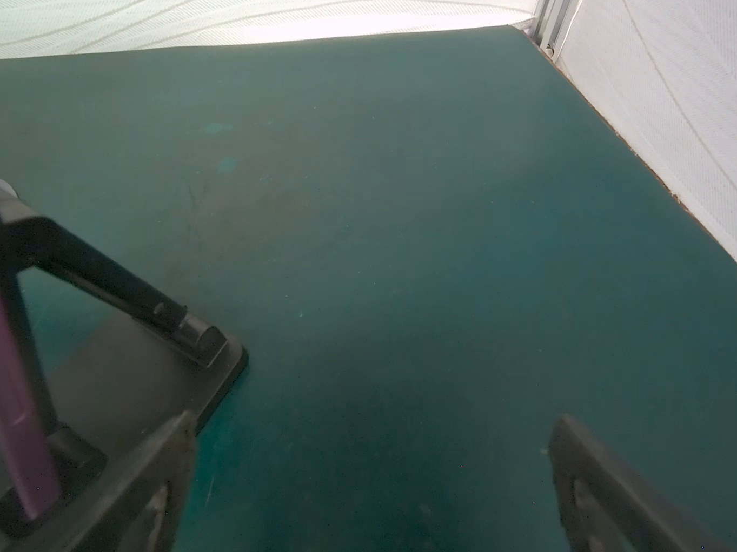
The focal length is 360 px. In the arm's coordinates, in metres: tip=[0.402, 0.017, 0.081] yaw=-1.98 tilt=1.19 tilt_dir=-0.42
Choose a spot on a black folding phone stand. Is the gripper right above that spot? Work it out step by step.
Black folding phone stand: pixel (128, 399)
Spot straight below the gripper: (366, 483)
Offset right in the picture ≈ -0.101 m
Offset up in the picture ≈ 0.028 m
Picture right, in the arm's axes = (cos(yaw), sin(yaw)) = (cos(-1.98), sin(-1.98)) = (-0.398, -0.917)
Picture up, in the arm's axes = (-sin(yaw), cos(yaw)) = (0.917, -0.398)
Move = offset right × picture right + offset up × picture up = -0.101 × (-0.398, -0.917) + 0.028 × (0.917, -0.398) = (0.066, 0.081) m
Target = tip + move = (0.402, 0.017) + (0.066, 0.081) = (0.468, 0.098) m
Distance to move = √(0.066² + 0.081²) = 0.104 m
Lined up (within 0.02 m)? 0.104 ≥ 0.02, so no
